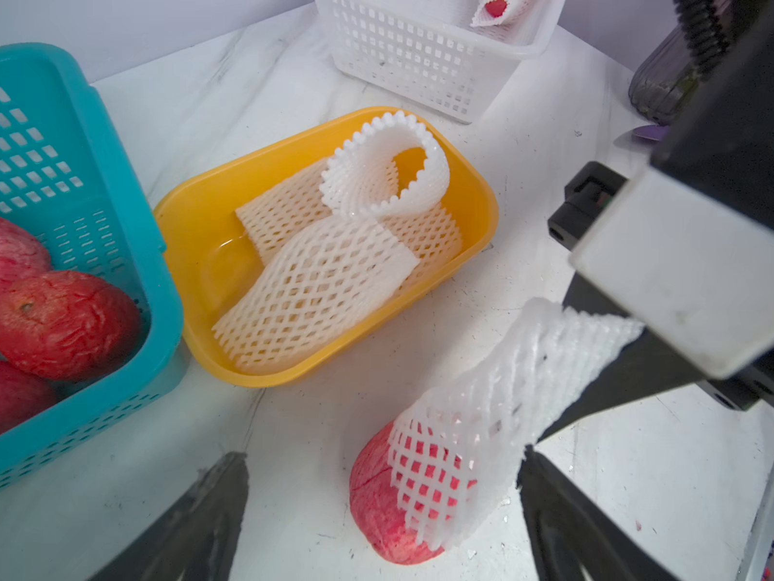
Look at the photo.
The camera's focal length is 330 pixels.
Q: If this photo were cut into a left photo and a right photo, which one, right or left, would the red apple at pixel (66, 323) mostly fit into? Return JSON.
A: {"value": "left"}
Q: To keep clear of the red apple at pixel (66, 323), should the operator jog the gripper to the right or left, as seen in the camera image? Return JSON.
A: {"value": "right"}
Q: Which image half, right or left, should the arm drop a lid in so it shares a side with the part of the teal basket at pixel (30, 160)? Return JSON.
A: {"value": "left"}
